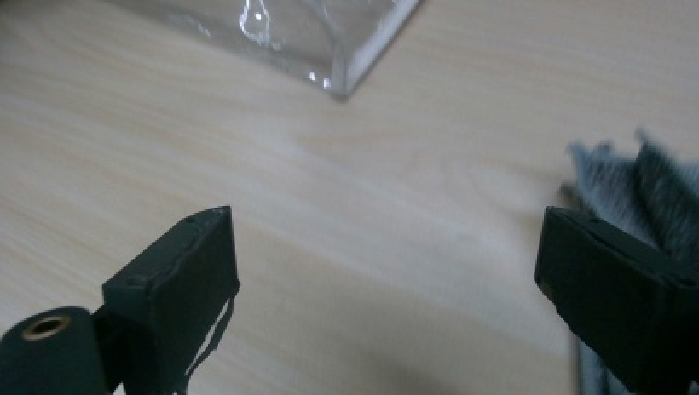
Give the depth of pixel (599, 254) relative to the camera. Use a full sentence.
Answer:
Pixel (599, 254) lies at roughly 7.4 cm from the camera.
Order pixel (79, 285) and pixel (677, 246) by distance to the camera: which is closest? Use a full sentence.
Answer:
Between pixel (79, 285) and pixel (677, 246), the one that comes first in depth is pixel (677, 246).
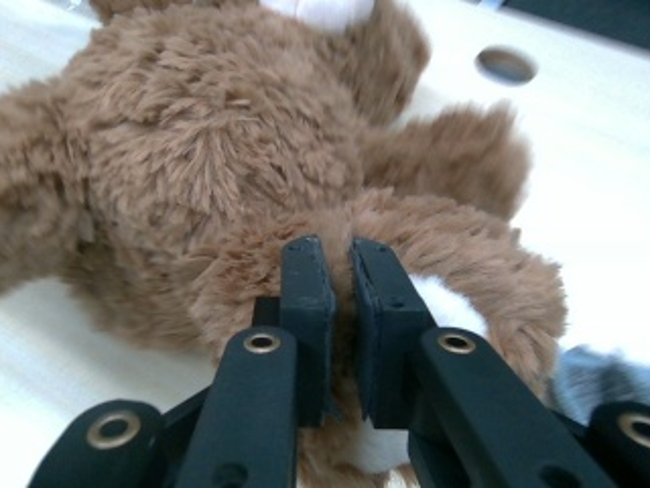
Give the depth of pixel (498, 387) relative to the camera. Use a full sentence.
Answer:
Pixel (498, 387) lies at roughly 6.2 cm from the camera.
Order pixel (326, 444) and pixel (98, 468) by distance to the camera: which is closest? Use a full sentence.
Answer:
Between pixel (326, 444) and pixel (98, 468), the one that comes first in depth is pixel (98, 468).
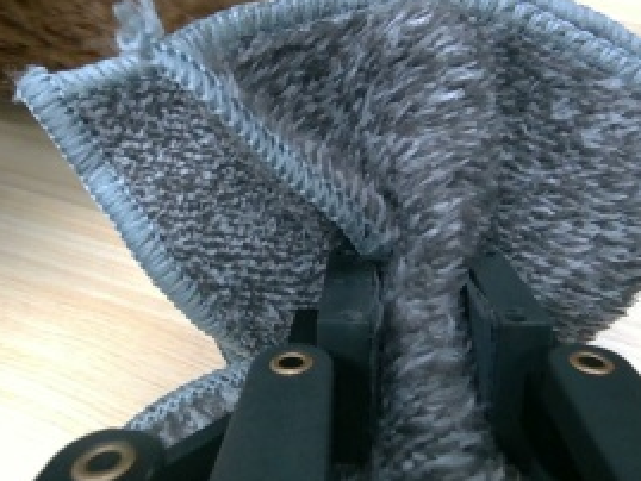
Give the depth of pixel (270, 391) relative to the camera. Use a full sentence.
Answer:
Pixel (270, 391) lies at roughly 6.5 cm from the camera.
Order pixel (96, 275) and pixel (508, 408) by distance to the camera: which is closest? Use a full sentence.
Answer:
Between pixel (96, 275) and pixel (508, 408), the one that comes first in depth is pixel (508, 408).
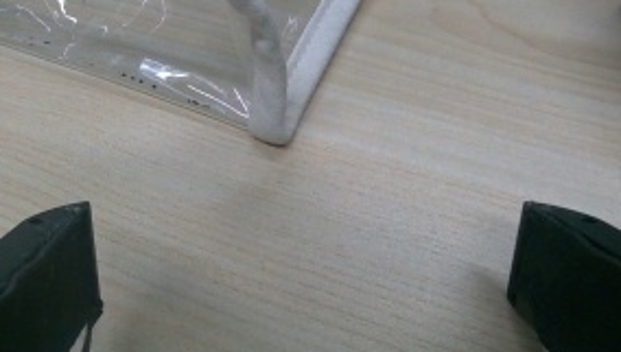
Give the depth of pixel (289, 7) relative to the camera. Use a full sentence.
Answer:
Pixel (289, 7) lies at roughly 15.3 cm from the camera.
